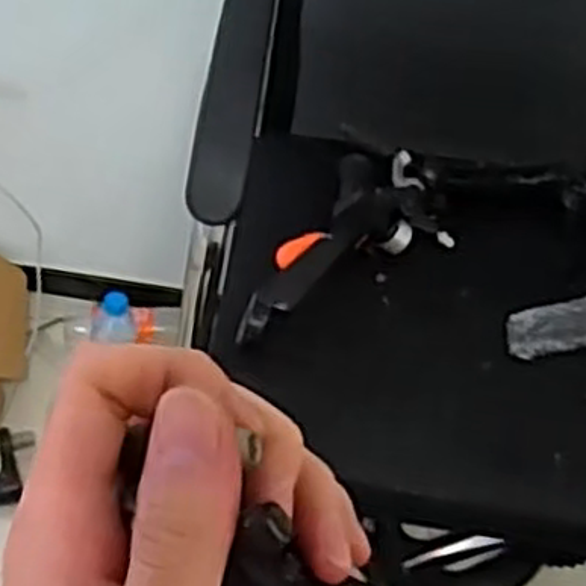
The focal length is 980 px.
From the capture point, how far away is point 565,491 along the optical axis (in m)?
0.796

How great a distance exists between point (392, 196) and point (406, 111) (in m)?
0.207

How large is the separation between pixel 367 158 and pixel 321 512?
0.796m

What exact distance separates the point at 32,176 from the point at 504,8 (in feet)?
2.063

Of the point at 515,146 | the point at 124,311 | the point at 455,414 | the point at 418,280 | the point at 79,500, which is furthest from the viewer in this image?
the point at 124,311

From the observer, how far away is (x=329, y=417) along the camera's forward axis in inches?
31.78

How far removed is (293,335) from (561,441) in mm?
230

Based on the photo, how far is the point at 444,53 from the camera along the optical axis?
1.040 metres

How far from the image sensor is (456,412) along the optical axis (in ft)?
2.687

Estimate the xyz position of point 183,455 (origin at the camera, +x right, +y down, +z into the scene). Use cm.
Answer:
(-2.2, 3.2, 20.0)

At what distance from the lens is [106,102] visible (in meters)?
1.254

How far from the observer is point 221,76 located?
0.748m

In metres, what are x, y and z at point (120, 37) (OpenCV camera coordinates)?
(-0.223, -0.332, 1.232)

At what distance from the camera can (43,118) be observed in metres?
1.255

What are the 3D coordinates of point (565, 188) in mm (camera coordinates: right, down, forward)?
(265, -104, 983)

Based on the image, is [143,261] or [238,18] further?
[143,261]

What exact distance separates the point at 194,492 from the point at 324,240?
65.8 centimetres

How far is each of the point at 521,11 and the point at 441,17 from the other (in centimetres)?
8.2

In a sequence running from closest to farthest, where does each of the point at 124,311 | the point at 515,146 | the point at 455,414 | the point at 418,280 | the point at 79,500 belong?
the point at 79,500 → the point at 455,414 → the point at 418,280 → the point at 515,146 → the point at 124,311

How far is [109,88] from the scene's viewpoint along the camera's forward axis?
124.9 centimetres

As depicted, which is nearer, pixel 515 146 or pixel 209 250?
pixel 209 250

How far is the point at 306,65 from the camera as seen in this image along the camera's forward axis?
1.022 m

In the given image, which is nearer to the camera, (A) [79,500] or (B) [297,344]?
(A) [79,500]
